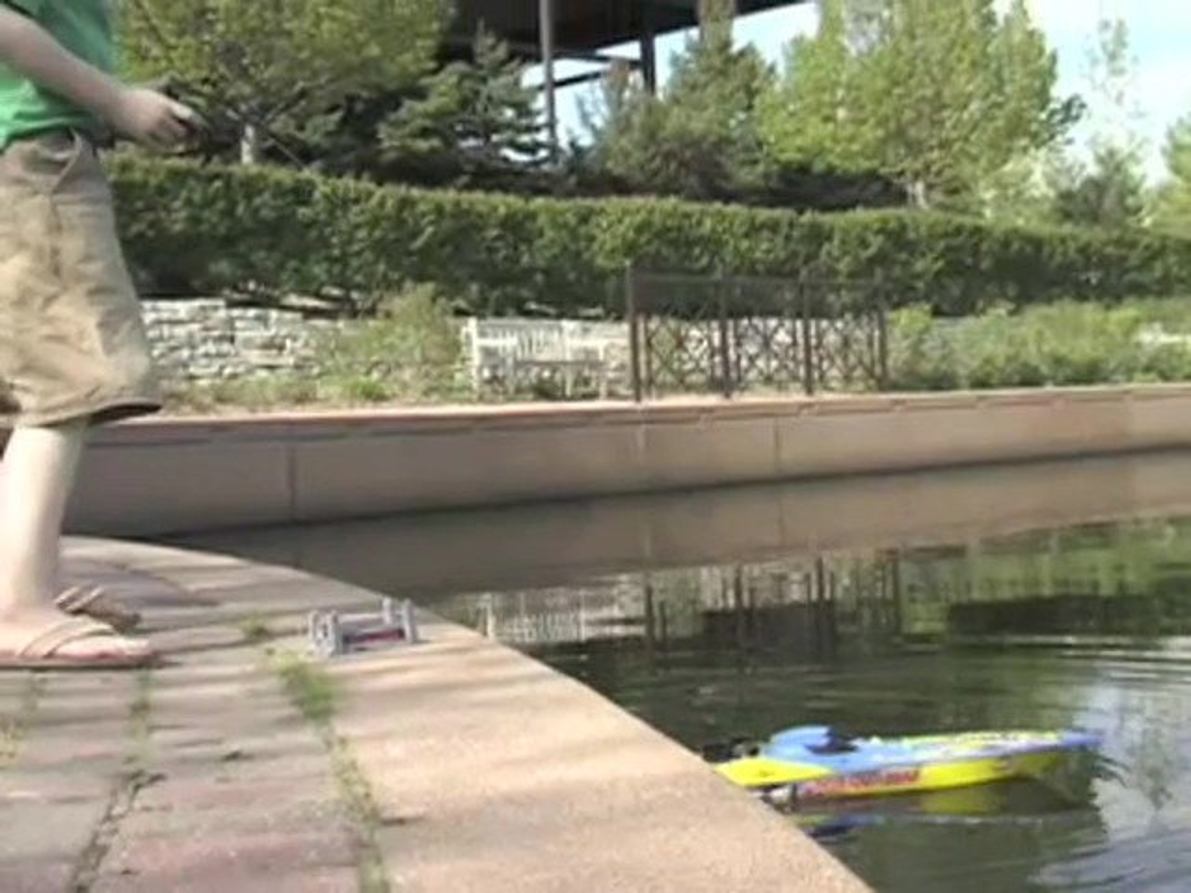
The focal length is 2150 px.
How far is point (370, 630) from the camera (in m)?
4.66
